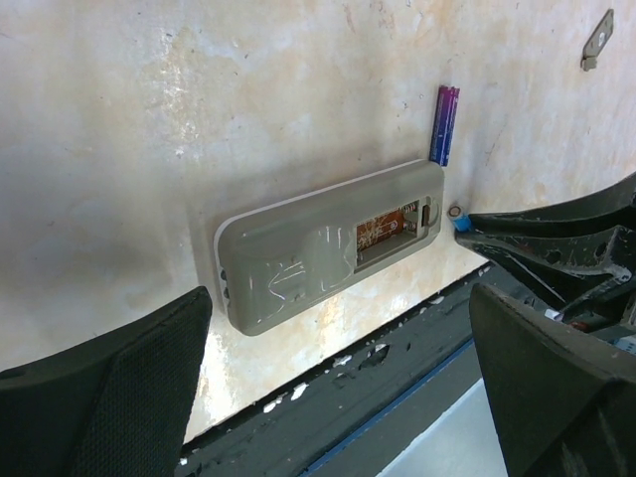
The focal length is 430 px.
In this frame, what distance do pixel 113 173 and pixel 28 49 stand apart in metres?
0.038

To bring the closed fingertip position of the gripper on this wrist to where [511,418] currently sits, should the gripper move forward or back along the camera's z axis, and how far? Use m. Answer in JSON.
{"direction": "back", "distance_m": 0.038}

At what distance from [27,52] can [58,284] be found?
66 mm

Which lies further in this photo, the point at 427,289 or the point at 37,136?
the point at 427,289

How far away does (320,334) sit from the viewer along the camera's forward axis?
22.6cm

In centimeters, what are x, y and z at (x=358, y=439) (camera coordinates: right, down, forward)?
(2.6, 12.8, 27.0)

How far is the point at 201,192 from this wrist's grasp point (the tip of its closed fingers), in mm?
63

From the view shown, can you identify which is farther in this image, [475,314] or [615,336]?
[615,336]

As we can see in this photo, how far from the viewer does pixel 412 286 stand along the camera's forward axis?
27.5 centimetres

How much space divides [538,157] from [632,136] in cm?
29.3

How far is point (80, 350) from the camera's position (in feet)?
0.303

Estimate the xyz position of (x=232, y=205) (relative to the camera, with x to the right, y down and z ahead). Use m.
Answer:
(-0.033, -0.013, 0.168)

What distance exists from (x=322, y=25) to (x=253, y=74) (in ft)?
0.123

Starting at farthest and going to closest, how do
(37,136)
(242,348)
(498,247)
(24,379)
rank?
(498,247), (242,348), (37,136), (24,379)

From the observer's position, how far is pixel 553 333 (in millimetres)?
98

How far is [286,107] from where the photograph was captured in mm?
171

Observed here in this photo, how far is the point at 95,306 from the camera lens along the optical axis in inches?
5.71

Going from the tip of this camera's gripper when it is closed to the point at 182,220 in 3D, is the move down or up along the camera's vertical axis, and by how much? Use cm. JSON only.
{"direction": "up", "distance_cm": 2.6}

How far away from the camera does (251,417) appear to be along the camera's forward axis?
0.209 meters

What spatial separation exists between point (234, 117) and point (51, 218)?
0.067 meters

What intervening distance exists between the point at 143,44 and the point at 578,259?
0.204 meters

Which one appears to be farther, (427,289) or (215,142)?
(427,289)

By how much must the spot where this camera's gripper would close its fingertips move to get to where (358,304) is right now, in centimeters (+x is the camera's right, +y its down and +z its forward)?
(1.4, 1.8, 9.1)

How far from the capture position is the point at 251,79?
157 millimetres

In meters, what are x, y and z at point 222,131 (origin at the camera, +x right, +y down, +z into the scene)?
(-0.034, -0.038, 0.156)

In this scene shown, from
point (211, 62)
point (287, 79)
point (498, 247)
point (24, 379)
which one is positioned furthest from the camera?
point (498, 247)

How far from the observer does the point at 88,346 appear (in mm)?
94
